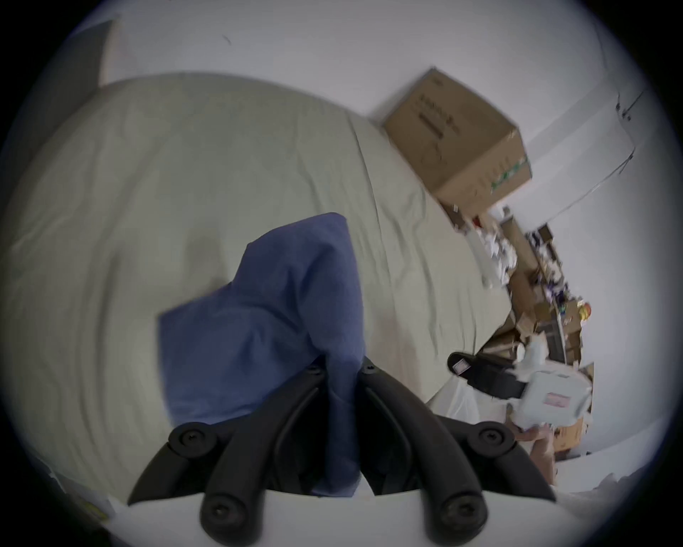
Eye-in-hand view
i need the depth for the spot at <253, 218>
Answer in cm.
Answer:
About 27.5cm.
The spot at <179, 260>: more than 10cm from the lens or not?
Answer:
Yes.
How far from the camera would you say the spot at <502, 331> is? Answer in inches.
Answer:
About 42.6in.
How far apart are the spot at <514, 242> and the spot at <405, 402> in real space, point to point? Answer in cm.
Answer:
About 185.4cm.
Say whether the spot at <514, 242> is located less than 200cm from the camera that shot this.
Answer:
Yes.
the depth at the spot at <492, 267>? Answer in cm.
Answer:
About 69.5cm.
